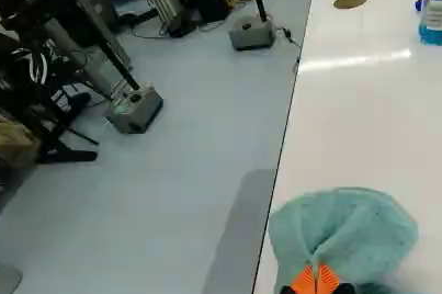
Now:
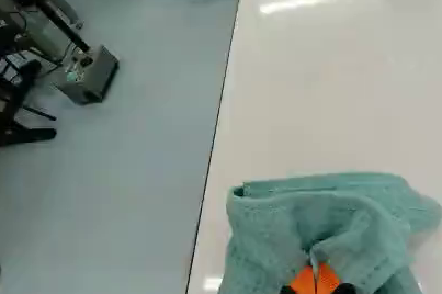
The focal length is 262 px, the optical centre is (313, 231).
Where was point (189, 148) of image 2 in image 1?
[218, 177]
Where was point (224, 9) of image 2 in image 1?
[263, 66]
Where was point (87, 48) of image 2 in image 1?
[137, 87]
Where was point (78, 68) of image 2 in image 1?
[127, 103]
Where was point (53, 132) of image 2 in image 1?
[94, 154]
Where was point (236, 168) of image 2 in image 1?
[300, 178]
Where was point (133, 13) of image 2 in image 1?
[180, 62]
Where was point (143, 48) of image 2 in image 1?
[186, 91]
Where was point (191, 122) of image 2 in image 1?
[223, 155]
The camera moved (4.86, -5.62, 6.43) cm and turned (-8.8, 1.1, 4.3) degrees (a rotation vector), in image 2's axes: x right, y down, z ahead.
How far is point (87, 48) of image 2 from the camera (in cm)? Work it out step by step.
Match in image 1: (137, 87)
Lens distortion: too large to triangulate
Depth ≈ 165.2 cm
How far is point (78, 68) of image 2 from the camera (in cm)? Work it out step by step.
Match in image 1: (127, 103)
Lens distortion: too large to triangulate
Depth ≈ 162.7 cm
